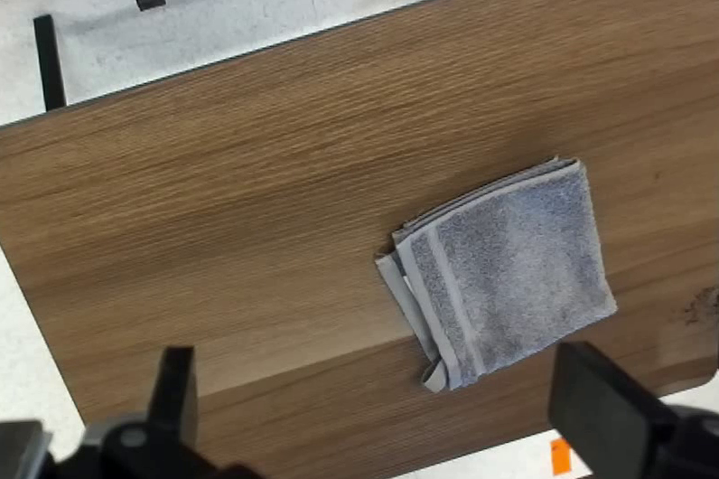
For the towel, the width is 190 mm.
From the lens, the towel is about 618 mm away.
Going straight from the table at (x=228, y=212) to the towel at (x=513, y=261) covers 270 mm.
